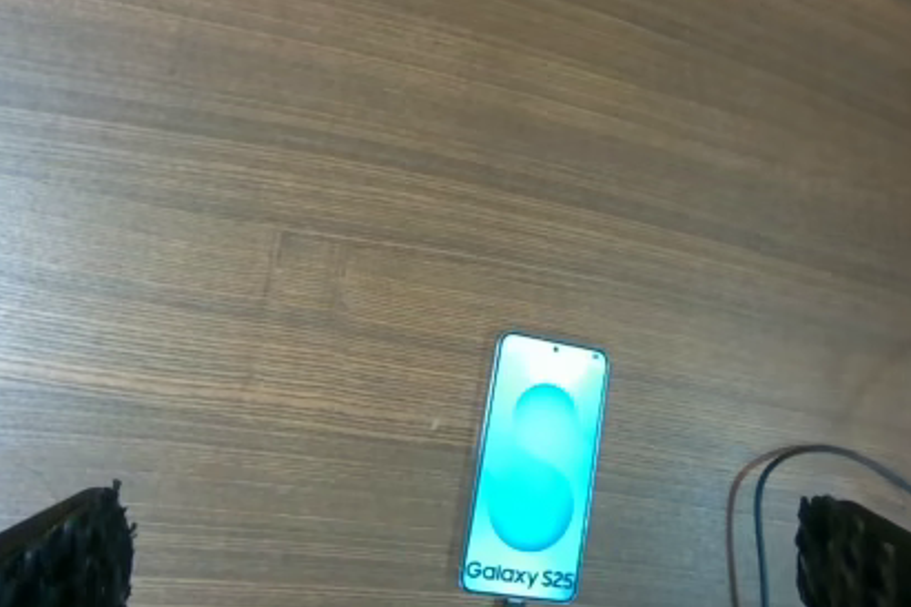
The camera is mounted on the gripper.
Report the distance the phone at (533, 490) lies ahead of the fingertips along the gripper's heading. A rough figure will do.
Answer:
0.24 meters
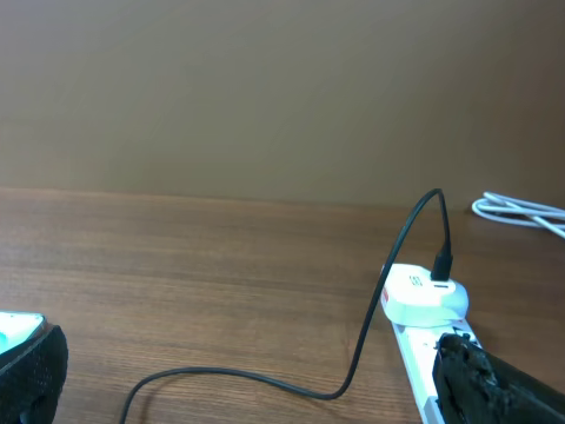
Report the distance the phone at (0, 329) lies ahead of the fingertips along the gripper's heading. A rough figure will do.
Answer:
0.20 meters
